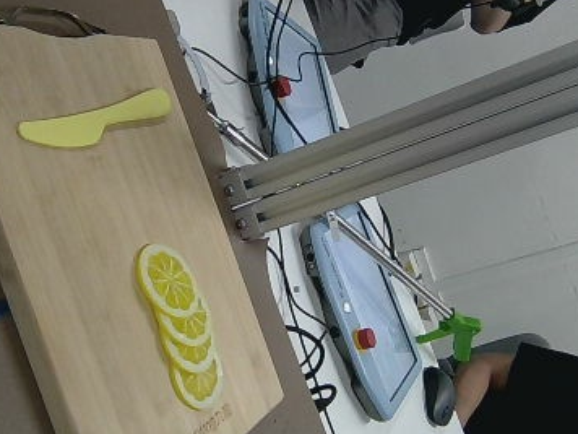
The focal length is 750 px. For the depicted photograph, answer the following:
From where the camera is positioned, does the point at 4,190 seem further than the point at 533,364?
No

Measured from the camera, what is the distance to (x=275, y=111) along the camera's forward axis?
1.032 m

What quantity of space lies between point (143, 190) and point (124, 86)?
8.4 centimetres

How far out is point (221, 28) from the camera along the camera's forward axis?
1039 millimetres

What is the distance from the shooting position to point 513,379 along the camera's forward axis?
1.692m

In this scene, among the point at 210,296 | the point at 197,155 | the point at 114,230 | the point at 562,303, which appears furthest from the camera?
the point at 562,303

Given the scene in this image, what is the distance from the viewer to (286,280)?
0.966 m

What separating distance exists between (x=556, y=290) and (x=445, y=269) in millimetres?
372

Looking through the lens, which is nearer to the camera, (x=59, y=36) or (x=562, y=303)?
(x=59, y=36)

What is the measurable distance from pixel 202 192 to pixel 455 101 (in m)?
0.220

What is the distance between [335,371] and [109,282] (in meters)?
0.572

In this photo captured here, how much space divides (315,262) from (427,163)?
438 mm

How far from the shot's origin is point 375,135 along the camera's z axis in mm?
622

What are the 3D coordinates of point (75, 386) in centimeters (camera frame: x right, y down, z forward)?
(-12.7, 10.0, 44.6)

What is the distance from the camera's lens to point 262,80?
104.1 cm

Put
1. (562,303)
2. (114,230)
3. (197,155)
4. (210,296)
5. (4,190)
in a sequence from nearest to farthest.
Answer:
(4,190)
(114,230)
(210,296)
(197,155)
(562,303)

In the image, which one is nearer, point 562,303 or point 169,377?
point 169,377

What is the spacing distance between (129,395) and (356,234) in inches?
25.49

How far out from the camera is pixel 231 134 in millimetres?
927

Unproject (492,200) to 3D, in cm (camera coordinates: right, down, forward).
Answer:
(68.7, -5.5, 253.2)

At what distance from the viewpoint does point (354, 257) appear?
1.134m

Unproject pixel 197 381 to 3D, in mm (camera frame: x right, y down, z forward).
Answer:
(-66, 118, 543)

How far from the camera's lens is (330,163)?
0.642 metres
